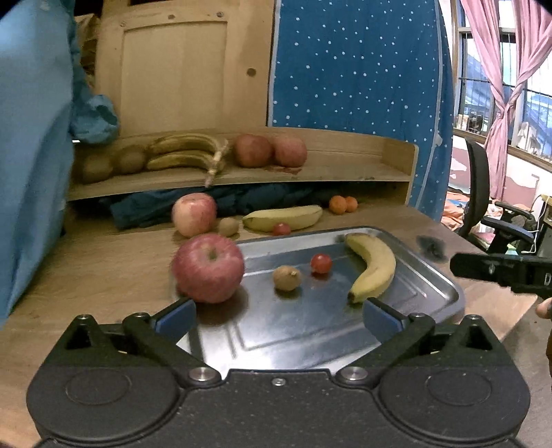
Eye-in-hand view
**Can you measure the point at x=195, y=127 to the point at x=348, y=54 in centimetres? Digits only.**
35.3

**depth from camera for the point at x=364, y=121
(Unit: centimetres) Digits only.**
53.0

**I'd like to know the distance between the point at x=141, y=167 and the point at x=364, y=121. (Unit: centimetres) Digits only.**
47.8

